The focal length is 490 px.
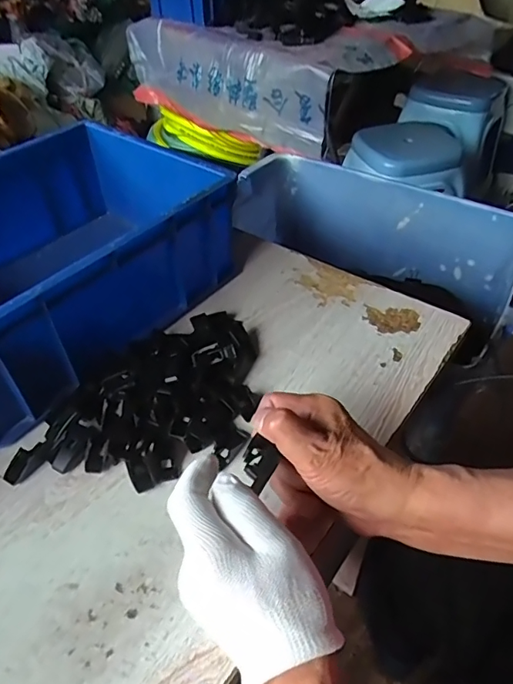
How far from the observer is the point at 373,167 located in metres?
1.447

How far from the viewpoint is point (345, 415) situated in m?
0.350

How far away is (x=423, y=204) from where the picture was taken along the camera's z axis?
2.740 feet

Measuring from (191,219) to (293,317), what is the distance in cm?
15.2

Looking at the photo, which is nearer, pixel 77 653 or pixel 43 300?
pixel 77 653

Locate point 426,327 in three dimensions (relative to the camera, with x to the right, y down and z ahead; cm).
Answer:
(18.1, -1.5, 52.2)

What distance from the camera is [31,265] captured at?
2.072 ft

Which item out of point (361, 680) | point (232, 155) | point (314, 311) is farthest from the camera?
point (232, 155)

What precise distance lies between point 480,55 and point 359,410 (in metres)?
1.598

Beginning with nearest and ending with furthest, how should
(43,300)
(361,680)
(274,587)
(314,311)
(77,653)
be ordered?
(274,587) < (77,653) < (43,300) < (314,311) < (361,680)

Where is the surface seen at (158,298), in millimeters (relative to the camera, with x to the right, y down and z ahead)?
(-104, -46, 519)

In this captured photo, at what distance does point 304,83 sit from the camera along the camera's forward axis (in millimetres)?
1203

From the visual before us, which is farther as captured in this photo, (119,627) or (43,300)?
(43,300)

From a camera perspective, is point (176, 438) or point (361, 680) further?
point (361, 680)

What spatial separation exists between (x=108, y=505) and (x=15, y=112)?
1.886m

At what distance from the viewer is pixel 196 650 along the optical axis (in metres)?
0.319

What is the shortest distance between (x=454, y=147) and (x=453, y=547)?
139.1cm

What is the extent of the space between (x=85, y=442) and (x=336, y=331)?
0.889ft

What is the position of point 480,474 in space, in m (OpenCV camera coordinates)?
(0.146, 0.087, 0.321)

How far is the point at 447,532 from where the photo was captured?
31.8cm

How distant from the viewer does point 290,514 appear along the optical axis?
361mm

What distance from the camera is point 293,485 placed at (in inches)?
14.15

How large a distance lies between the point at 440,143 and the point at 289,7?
0.568 m
